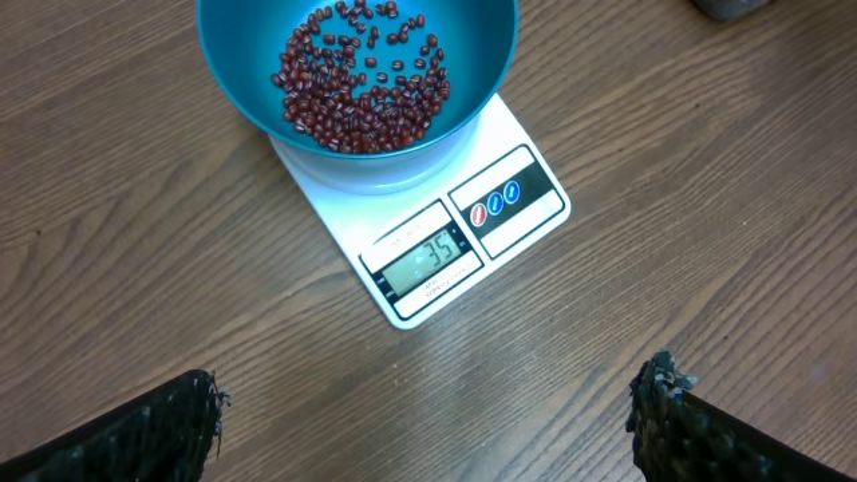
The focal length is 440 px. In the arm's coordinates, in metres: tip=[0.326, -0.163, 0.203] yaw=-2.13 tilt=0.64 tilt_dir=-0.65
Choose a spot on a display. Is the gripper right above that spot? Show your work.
Display: pixel (435, 253)
Where the gripper would land: (407, 345)
Gap right in the image ≈ 0.017 m
Gap up in the image ≈ 0.061 m
Image right, in the arm's axes = (cos(yaw), sin(yaw)) = (cos(-2.13), sin(-2.13)) = (-0.531, -0.848)
Image up, in the arm's axes = (-sin(yaw), cos(yaw)) = (0.848, -0.531)
Move = gap right × image right + gap up × image up = 0.017 × (-0.531, -0.848) + 0.061 × (0.848, -0.531) = (0.043, -0.047) m
Target = tip + move = (0.326, -0.163) + (0.043, -0.047) = (0.369, -0.210) m
Length of the move = √(0.043² + (-0.047)²) = 0.064 m
Lined up (within 0.02 m)? 0.064 ≥ 0.02, so no
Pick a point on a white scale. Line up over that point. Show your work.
White scale: pixel (433, 213)
Where the gripper would land: (407, 345)
Gap right in the image ≈ 0.015 m
Gap up in the image ≈ 0.089 m
Image right, in the arm's axes = (cos(yaw), sin(yaw)) = (cos(-2.13), sin(-2.13)) = (-0.531, -0.848)
Image up, in the arm's axes = (-sin(yaw), cos(yaw)) = (0.848, -0.531)
Move = gap right × image right + gap up × image up = 0.015 × (-0.531, -0.848) + 0.089 × (0.848, -0.531) = (0.068, -0.060) m
Target = tip + move = (0.326, -0.163) + (0.068, -0.060) = (0.394, -0.223) m
Length of the move = √(0.068² + (-0.060)²) = 0.091 m
Lined up to begin with (within 0.02 m)? 0.091 ≥ 0.02, so no
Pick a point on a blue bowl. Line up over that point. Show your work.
Blue bowl: pixel (245, 26)
Where the gripper would land: (407, 345)
Gap right in the image ≈ -0.099 m
Gap up in the image ≈ 0.185 m
Image right, in the arm's axes = (cos(yaw), sin(yaw)) = (cos(-2.13), sin(-2.13)) = (-0.531, -0.848)
Image up, in the arm's axes = (-sin(yaw), cos(yaw)) = (0.848, -0.531)
Move = gap right × image right + gap up × image up = -0.099 × (-0.531, -0.848) + 0.185 × (0.848, -0.531) = (0.209, -0.014) m
Target = tip + move = (0.326, -0.163) + (0.209, -0.014) = (0.535, -0.177) m
Length of the move = √(0.209² + (-0.014)²) = 0.209 m
Lined up to begin with (within 0.02 m)? 0.209 ≥ 0.02, so no
